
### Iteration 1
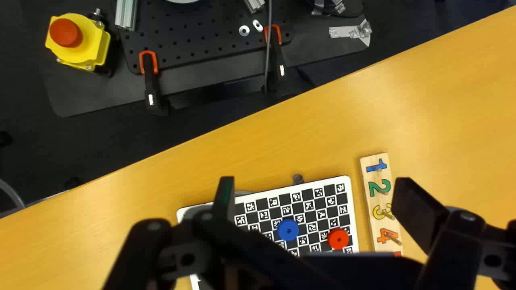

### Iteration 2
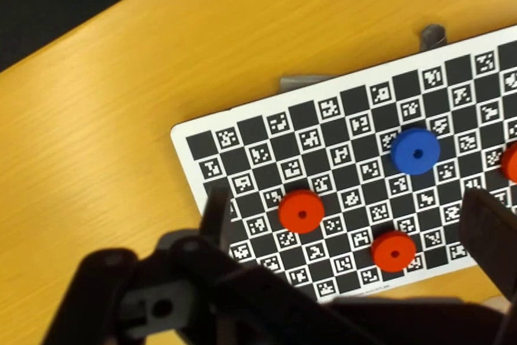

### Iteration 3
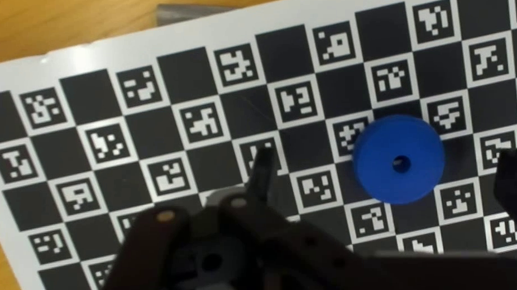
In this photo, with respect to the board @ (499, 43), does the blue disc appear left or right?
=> left
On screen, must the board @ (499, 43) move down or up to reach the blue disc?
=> down
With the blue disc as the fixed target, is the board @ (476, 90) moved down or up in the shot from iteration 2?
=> down
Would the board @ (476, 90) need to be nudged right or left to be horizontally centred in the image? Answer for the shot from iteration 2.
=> left
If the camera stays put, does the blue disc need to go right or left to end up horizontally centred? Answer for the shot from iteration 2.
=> left
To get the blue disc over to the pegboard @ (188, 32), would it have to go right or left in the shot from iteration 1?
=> left
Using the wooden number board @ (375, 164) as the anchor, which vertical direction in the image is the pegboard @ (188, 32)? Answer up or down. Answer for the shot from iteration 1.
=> up
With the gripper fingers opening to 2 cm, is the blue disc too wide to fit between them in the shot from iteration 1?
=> yes
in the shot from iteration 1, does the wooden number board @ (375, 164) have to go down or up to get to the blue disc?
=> down
